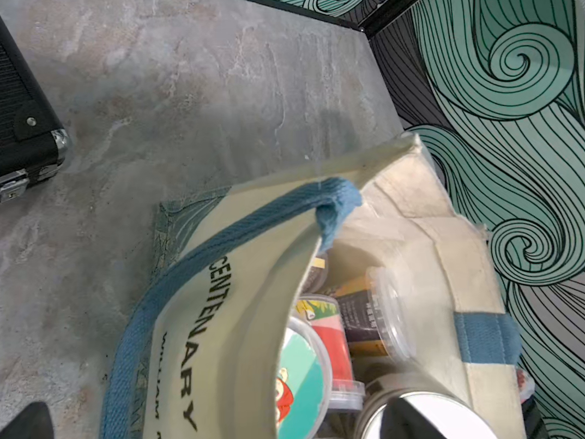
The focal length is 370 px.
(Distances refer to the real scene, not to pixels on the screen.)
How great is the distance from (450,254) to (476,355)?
0.081 meters

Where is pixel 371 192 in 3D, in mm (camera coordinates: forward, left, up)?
(239, -45, 16)

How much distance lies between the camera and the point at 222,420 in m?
0.133

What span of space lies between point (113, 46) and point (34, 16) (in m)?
0.082

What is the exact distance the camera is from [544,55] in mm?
685

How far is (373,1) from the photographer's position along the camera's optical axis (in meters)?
0.773

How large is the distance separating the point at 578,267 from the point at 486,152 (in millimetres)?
223

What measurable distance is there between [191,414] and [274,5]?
24.88 inches

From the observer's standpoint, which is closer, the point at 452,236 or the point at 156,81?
the point at 452,236

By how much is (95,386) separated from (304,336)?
0.615 feet

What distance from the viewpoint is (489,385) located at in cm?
32.7

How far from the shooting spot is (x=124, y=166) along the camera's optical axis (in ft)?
1.118

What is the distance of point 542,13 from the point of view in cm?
67.3

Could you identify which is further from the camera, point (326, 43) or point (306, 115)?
point (326, 43)

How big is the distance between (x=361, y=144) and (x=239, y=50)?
25.9 cm

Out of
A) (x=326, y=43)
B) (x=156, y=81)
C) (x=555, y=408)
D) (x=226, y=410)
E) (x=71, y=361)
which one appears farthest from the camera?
(x=555, y=408)

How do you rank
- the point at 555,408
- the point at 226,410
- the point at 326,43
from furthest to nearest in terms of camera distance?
the point at 555,408
the point at 326,43
the point at 226,410

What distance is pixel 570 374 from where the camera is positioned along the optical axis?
2.484 feet

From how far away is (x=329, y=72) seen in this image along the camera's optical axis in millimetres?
658

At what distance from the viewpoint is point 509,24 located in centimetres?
70.2

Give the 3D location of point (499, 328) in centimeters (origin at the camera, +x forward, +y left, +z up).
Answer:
(31.7, -14.9, -7.5)

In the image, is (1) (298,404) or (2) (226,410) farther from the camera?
(1) (298,404)

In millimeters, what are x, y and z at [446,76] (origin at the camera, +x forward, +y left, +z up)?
(779, -285, 262)
